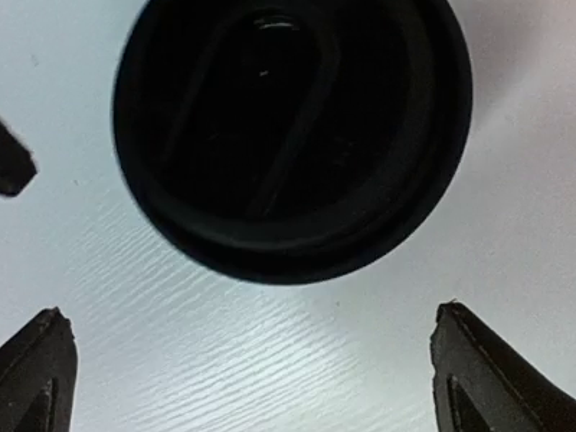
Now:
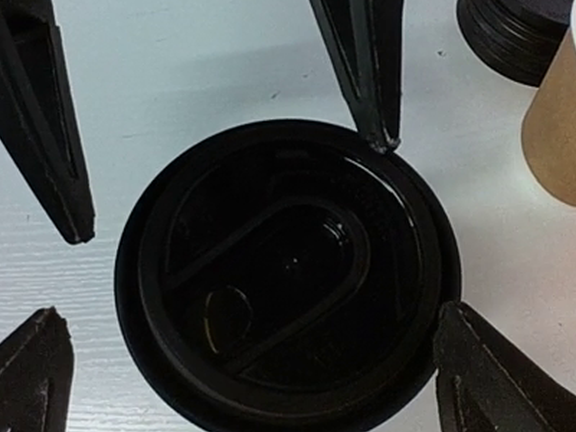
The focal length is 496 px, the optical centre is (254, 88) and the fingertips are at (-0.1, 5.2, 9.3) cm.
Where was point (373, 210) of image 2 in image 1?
out of view
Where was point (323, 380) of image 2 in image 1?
[349, 180]
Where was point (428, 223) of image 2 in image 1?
out of view
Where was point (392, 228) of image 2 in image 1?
out of view
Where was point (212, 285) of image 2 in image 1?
[198, 145]
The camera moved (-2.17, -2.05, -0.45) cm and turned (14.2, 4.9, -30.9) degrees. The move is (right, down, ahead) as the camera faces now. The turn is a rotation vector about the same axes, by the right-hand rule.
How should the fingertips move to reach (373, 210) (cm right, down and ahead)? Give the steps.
Same point in image 1: out of view, so can't triangulate
Estimated depth ~ 12.1 cm
Right of the camera ~ 3.0 cm
Down from the camera ~ 3.1 cm
Offset = (right, down, depth) - fingertips = (3.0, 3.1, 12.1) - (-0.1, 5.2, 9.3) = (3.1, -2.1, 2.8) cm
Between the fingers? no
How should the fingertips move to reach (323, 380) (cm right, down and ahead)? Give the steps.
Same point in image 1: (349, 180)
Lens distortion: too large to triangulate
Estimated depth ~ 9.6 cm
Right of the camera ~ 1.5 cm
Down from the camera ~ 6.4 cm
Offset = (right, down, depth) - fingertips = (1.5, 6.4, 9.6) - (-0.1, 5.2, 9.3) = (1.6, 1.2, 0.3) cm
Between the fingers? maybe
